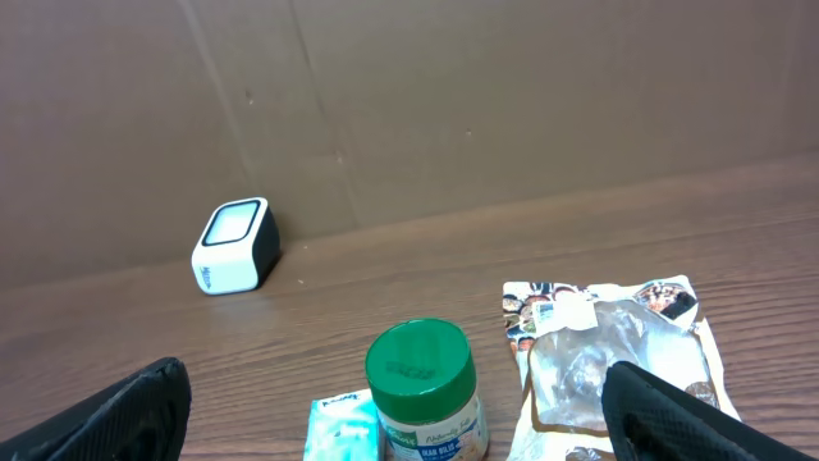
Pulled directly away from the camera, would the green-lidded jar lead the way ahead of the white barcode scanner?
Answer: No.
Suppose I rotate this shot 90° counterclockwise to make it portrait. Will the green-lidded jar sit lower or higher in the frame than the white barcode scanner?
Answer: Higher.
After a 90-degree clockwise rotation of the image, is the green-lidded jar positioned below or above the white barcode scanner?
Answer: Below.
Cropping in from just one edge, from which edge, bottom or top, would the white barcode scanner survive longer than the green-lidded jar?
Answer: Bottom.
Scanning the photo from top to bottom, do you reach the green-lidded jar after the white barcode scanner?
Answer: Yes.
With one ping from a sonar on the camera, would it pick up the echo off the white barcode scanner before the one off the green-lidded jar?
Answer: No.
